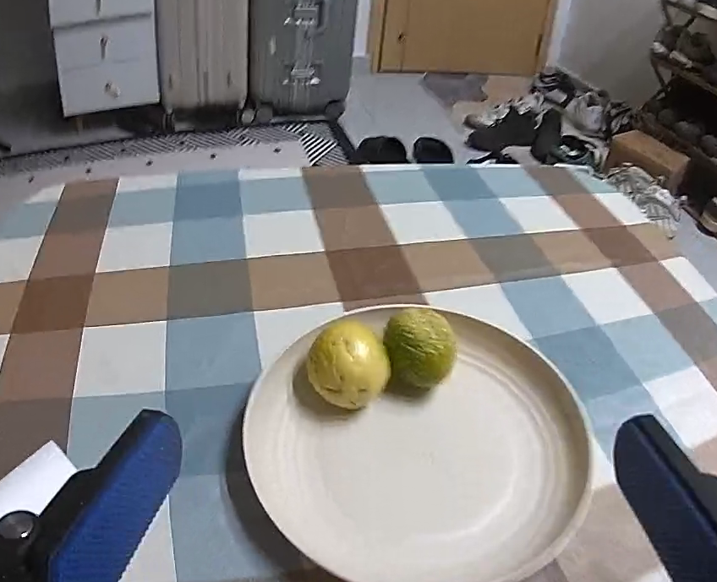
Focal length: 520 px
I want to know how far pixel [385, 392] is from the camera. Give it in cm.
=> roughly 32.3cm
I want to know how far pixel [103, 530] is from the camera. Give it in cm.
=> roughly 7.6cm
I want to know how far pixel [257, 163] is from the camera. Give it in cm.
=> roughly 146.4cm
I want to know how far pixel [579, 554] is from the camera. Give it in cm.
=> roughly 24.4cm
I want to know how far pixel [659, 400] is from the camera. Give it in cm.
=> roughly 32.8cm
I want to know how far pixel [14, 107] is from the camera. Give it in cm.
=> roughly 167.3cm
